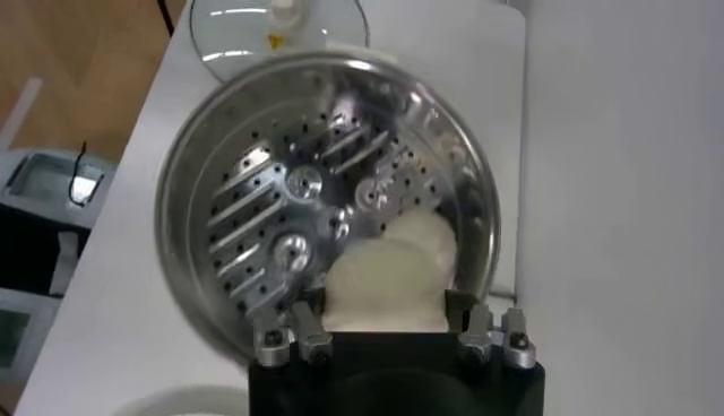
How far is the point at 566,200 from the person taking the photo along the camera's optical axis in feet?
1.708

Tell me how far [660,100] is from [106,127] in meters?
1.499

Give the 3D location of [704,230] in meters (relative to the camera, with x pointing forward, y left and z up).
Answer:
(0.330, -0.300, -0.016)

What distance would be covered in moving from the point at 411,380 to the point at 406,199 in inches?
11.17

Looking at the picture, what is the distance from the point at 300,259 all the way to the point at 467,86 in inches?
18.32

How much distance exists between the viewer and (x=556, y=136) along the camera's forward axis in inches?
22.71

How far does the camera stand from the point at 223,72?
1.879ft

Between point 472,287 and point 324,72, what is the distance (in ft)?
0.818

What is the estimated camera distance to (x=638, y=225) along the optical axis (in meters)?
0.396

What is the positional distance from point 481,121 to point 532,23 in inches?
10.40

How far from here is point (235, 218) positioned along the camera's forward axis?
14.51 inches

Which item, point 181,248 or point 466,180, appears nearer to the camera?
point 181,248

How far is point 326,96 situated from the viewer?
0.412 metres

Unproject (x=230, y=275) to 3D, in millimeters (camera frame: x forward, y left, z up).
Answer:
(355, 129, -60)

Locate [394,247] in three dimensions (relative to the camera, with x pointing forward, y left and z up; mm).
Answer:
(248, -18, -23)

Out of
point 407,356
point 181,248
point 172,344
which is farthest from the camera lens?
point 172,344

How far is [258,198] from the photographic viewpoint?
37.8cm

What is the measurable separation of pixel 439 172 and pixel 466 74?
33.9 cm

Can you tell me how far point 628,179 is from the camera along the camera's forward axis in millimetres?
423

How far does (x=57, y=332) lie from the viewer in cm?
43.9

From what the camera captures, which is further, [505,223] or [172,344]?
[505,223]

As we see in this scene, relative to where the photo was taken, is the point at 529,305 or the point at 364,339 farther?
the point at 529,305

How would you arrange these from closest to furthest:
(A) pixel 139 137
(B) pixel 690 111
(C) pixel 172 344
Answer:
(B) pixel 690 111 → (C) pixel 172 344 → (A) pixel 139 137
